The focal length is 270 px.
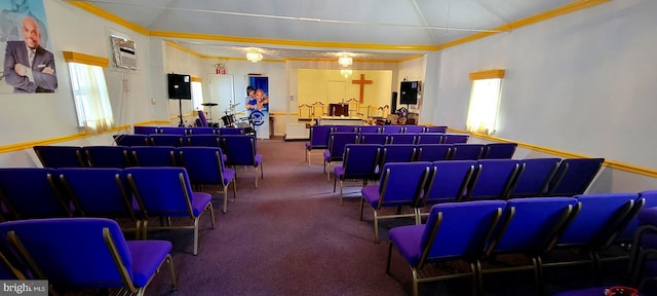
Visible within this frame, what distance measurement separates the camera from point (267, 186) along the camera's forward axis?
4.66 metres

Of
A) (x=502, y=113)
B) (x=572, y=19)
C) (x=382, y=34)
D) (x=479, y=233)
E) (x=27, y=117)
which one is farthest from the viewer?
(x=382, y=34)

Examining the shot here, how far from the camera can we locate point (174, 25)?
5973mm

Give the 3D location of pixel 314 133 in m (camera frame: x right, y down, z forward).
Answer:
(-0.29, -0.31, 5.59)

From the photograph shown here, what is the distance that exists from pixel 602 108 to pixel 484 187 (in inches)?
81.0

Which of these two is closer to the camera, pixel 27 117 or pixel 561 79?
pixel 27 117

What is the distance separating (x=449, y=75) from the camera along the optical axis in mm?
6906

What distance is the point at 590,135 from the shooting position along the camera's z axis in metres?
3.53

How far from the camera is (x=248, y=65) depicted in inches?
381

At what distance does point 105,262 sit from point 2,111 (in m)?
2.88

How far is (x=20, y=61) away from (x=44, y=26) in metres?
0.65

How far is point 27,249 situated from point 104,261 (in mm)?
335

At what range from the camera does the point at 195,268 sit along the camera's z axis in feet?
7.89

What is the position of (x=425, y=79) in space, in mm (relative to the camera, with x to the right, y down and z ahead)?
(2685, -1889, 7516)

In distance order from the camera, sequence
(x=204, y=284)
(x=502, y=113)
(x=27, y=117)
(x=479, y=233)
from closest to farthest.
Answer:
(x=479, y=233), (x=204, y=284), (x=27, y=117), (x=502, y=113)

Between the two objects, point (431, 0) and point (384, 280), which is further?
point (431, 0)

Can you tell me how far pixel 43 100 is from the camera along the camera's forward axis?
341cm

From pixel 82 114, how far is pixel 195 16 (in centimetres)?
309

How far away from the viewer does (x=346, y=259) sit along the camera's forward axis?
8.46ft

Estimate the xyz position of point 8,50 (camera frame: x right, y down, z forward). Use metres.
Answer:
(-3.46, -1.05, 2.94)

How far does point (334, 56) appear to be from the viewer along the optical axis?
862cm

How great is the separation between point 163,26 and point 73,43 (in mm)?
2312

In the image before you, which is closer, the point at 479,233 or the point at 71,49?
the point at 479,233
